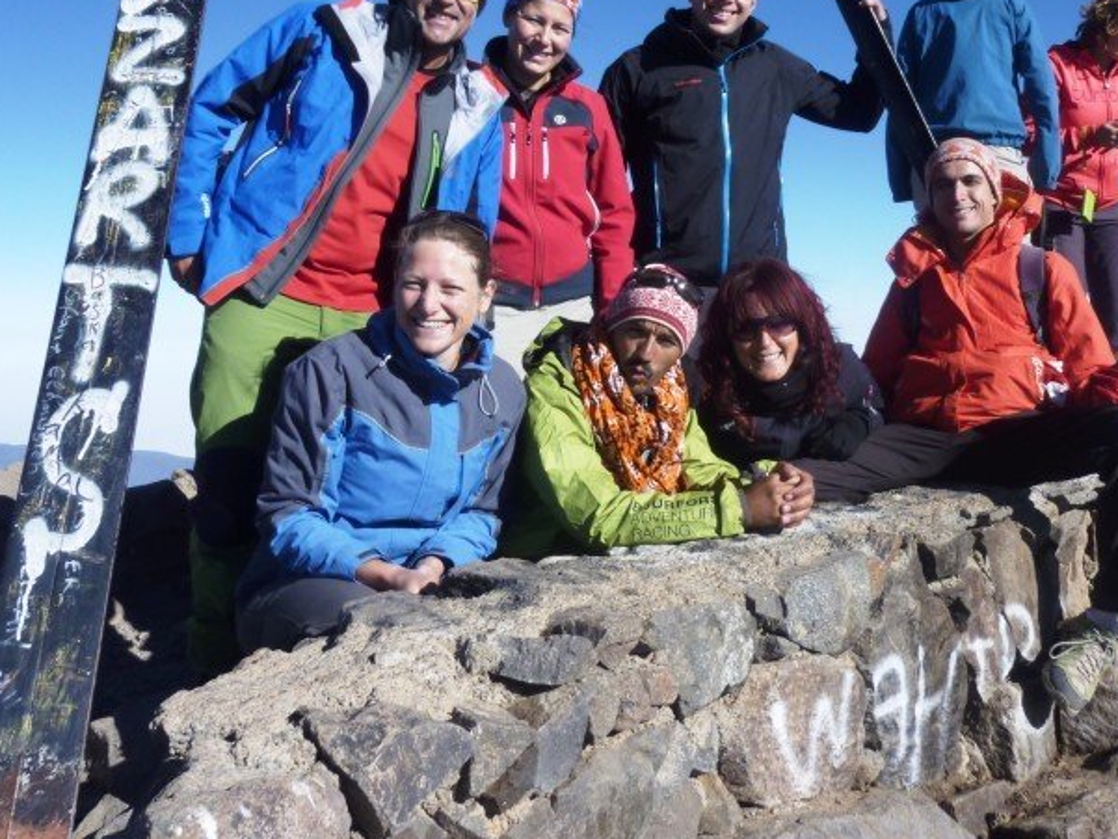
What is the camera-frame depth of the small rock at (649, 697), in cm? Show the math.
Edges: (640, 660), (640, 724)
True span across the line of sight ≈ 18.1 cm
Span in pixels = 724 - 660 = 64 px
Focal length ≈ 1150 px
Depth = focal length * true span / span in pixels = 1150 * 18.1 / 64 = 325.2 cm
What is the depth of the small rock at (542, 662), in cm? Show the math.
Edges: (490, 670), (591, 662)
True span across the line of sight ≈ 25.8 cm
Span in pixels = sqrt((591 - 490)^2 + (670 - 662)^2) = 101 px
Depth = focal length * true span / span in pixels = 1150 * 25.8 / 101 = 293.8 cm
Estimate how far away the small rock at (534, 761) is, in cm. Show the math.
Edges: (587, 699), (491, 814)
True span across the line of sight ≈ 37.0 cm
Span in pixels = sqrt((587 - 491)^2 + (814 - 699)^2) = 150 px
Depth = focal length * true span / span in pixels = 1150 * 37.0 / 150 = 283.7 cm
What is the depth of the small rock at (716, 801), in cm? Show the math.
Edges: (712, 773), (723, 836)
True span across the line of sight ≈ 19.5 cm
Span in pixels = sqrt((723 - 712)^2 + (836 - 773)^2) = 64 px
Depth = focal length * true span / span in pixels = 1150 * 19.5 / 64 = 350.4 cm
